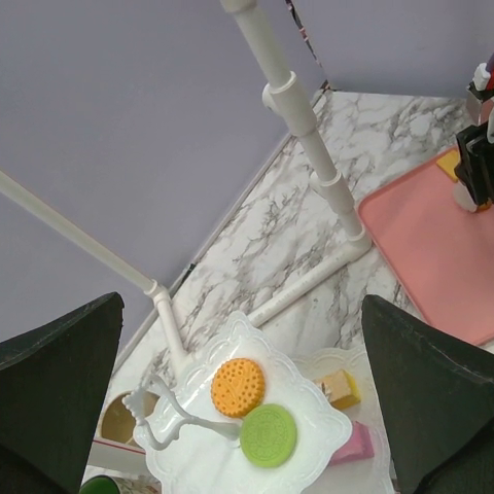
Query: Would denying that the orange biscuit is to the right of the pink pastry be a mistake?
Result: no
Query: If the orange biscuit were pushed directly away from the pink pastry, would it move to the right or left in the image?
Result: left
